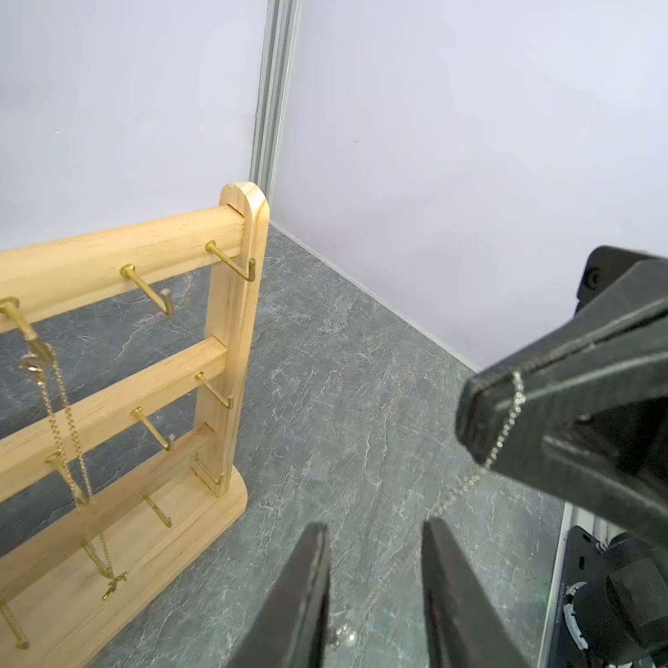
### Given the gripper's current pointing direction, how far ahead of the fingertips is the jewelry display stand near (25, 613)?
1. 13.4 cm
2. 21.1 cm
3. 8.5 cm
3. 8.5 cm

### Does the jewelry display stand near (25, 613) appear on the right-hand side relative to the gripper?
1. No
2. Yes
1. No

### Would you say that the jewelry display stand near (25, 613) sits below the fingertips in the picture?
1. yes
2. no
1. yes

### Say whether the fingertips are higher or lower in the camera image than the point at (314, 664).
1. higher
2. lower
1. higher

